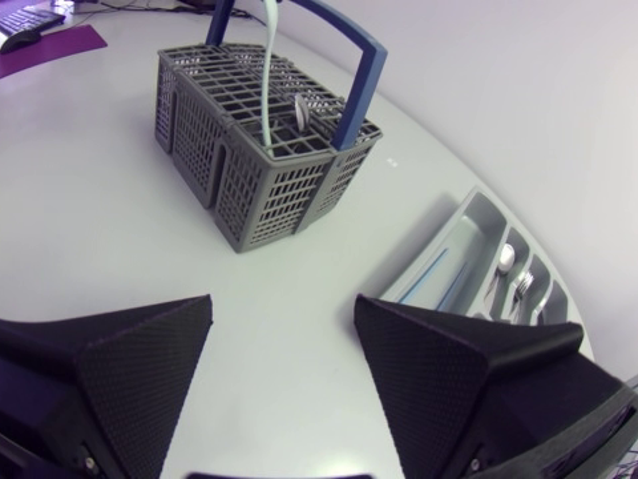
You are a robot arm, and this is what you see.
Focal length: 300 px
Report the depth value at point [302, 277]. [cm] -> roughly 29.6 cm
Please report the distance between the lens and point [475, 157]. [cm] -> roughly 64.5 cm
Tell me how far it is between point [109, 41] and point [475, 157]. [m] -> roughly 0.908 m
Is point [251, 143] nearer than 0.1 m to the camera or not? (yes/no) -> no
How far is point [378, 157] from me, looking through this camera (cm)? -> roughly 49.7 cm
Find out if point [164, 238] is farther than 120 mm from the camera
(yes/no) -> yes
